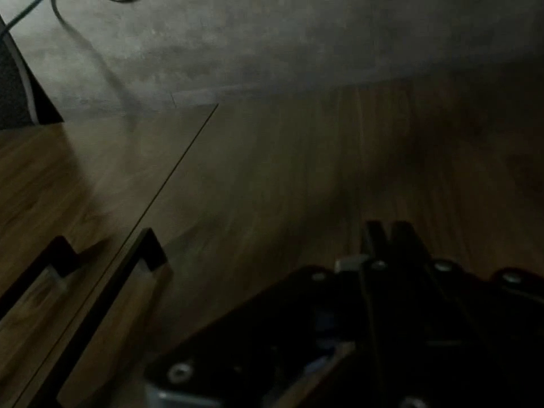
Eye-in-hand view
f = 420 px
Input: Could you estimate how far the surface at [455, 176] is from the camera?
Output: 48.3cm
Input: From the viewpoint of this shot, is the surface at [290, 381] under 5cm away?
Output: Nope
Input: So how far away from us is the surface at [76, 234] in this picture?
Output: 55.5cm
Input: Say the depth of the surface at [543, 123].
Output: 54.0cm
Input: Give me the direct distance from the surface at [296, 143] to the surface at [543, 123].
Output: 34.9cm
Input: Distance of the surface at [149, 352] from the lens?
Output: 36.9cm
